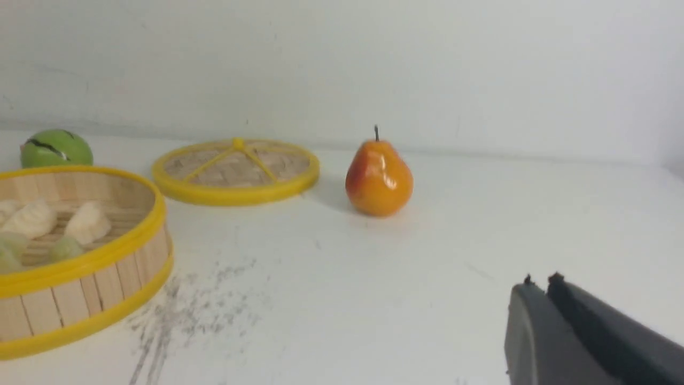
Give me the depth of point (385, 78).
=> 28.7 in
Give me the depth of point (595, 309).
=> 3.8 in
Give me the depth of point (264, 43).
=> 28.6 in
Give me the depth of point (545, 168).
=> 27.9 in
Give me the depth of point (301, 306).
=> 15.9 in
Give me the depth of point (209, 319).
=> 15.2 in
